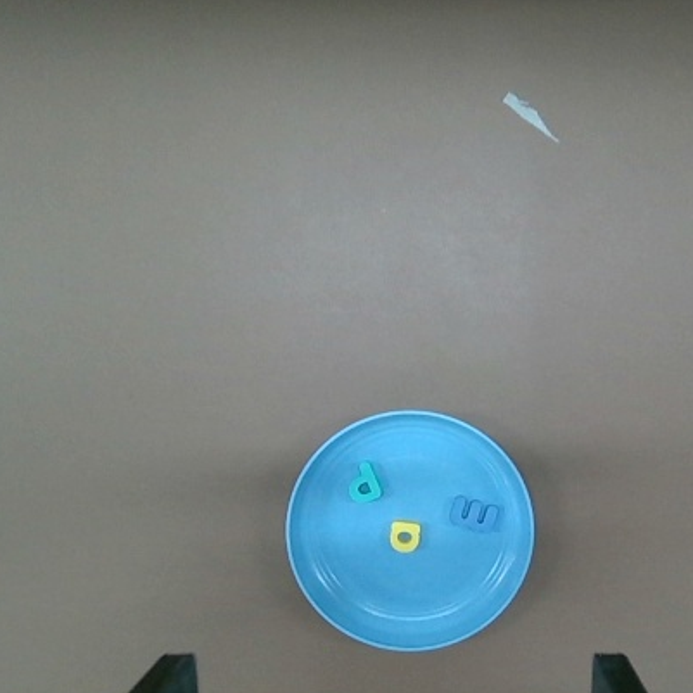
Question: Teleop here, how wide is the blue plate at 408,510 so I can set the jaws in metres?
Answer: 0.196

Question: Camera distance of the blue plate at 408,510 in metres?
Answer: 0.550

